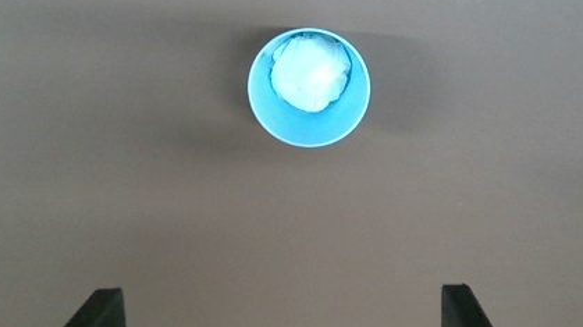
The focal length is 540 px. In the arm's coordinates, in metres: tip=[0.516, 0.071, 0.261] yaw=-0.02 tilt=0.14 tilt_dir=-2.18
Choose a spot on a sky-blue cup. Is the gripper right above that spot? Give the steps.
Sky-blue cup: pixel (297, 128)
Spot straight below the gripper: (328, 103)
Gap right in the picture: about -0.020 m
Gap up in the picture: about -0.012 m
Picture right, in the arm's axes = (cos(yaw), sin(yaw)) = (cos(-0.02), sin(-0.02)) = (1.000, -0.020)
Picture up, in the arm's axes = (-sin(yaw), cos(yaw)) = (0.020, 1.000)
Move = gap right * picture right + gap up * picture up = -0.020 * (1.000, -0.020) + (-0.012) * (0.020, 1.000) = (-0.020, -0.012) m
Target = tip + move = (0.516, 0.071) + (-0.020, -0.012) = (0.496, 0.059) m
Distance to move = sqrt((-0.020)^2 + (-0.012)^2) = 0.023 m
Lined up (within 0.02 m)? 0.023 >= 0.02, so no
